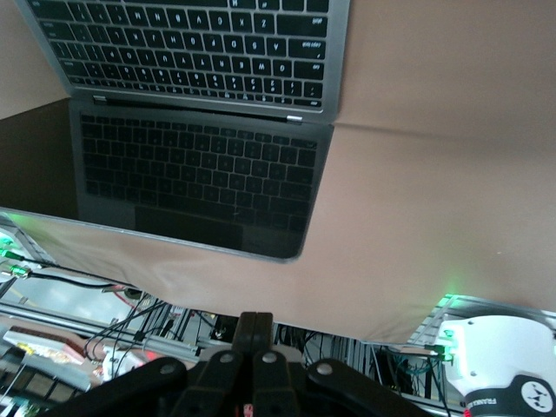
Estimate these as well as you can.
Which sits in front relative to the camera, the screen at (191, 182) or the spot at pixel (268, 352)? Tell me briefly.
The spot at pixel (268, 352), it seems.
Identify whichever of the spot at pixel (416, 346) and the spot at pixel (530, 94) lies farther from the camera. Tell me briefly.
Probably the spot at pixel (416, 346).
Check which of the spot at pixel (152, 63) and the spot at pixel (122, 371) is farther from the camera. Tell me briefly.
That would be the spot at pixel (122, 371).
Has the spot at pixel (460, 182) got more than 0.8 meters of space between it and the camera? Return a boolean.
False
How much distance separates the camera from the spot at pixel (141, 194)? Tell me briefly.
Estimated at 0.334 meters.
